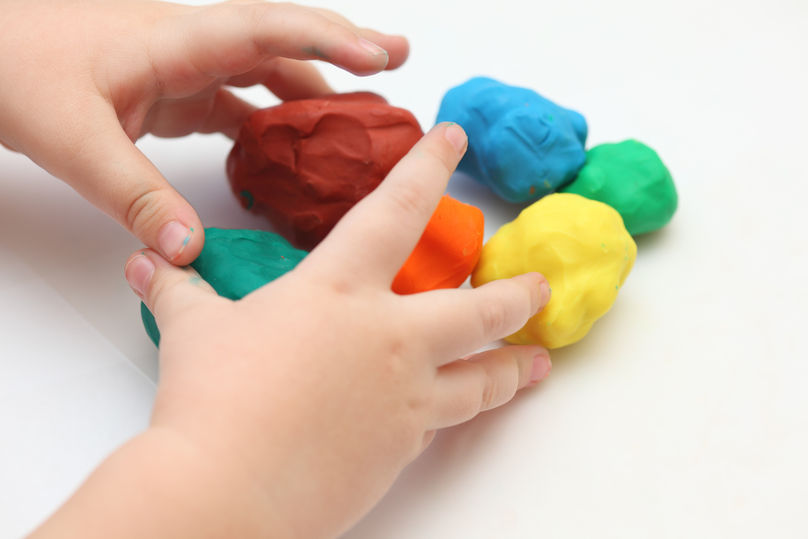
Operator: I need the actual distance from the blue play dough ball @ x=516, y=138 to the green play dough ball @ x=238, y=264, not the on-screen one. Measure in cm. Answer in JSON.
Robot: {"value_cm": 10.9}
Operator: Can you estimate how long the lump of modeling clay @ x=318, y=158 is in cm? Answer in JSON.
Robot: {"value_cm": 6.4}
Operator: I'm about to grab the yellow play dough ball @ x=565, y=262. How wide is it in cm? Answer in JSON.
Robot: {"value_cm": 4.9}
